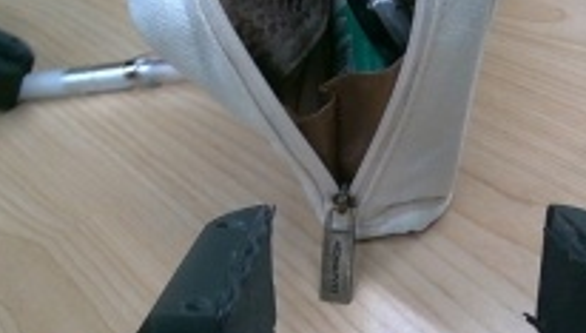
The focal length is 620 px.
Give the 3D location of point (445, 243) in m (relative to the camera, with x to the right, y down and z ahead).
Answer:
(0.048, 0.024, 0.189)

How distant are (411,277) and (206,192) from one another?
86mm

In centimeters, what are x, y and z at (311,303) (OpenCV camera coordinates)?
(0.6, 4.2, 18.6)

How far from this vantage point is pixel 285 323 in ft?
0.602

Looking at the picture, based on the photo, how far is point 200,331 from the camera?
70 millimetres

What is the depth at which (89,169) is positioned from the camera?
257 millimetres

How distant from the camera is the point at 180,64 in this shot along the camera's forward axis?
159 millimetres

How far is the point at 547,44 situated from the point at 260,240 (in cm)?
19.8

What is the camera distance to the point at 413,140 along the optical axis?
162 millimetres

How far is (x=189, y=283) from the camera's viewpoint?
3.05 inches

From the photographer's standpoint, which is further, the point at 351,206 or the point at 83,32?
the point at 83,32

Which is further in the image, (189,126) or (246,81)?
(189,126)

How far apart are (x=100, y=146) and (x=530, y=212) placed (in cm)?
17.3

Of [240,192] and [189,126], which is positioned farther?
[189,126]

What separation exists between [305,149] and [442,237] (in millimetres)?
58

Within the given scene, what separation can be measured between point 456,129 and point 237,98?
0.190ft

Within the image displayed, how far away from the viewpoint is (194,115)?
265 mm

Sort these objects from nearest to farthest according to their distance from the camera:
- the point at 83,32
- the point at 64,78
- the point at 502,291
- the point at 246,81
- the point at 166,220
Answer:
the point at 246,81 < the point at 502,291 < the point at 166,220 < the point at 64,78 < the point at 83,32

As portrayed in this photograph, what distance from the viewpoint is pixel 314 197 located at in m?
0.189

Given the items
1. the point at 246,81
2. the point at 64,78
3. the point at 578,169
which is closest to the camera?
the point at 246,81

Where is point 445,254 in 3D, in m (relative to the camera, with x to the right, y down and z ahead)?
(0.047, 0.027, 0.186)

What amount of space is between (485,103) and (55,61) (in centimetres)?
21.1

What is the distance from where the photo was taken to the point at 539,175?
19.9 cm
